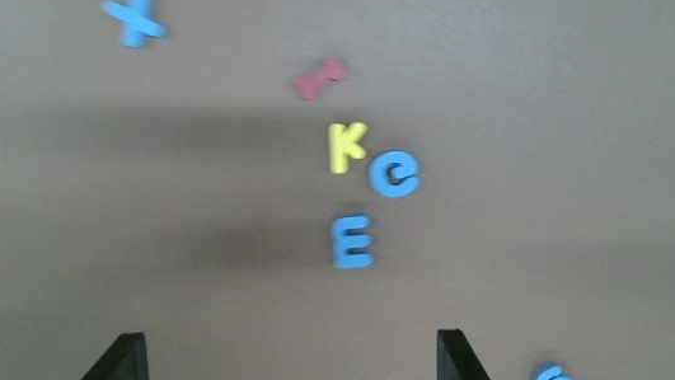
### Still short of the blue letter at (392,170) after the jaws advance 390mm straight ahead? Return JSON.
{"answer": false}

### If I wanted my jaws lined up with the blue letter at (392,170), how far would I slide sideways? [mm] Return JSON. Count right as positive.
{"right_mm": 57}

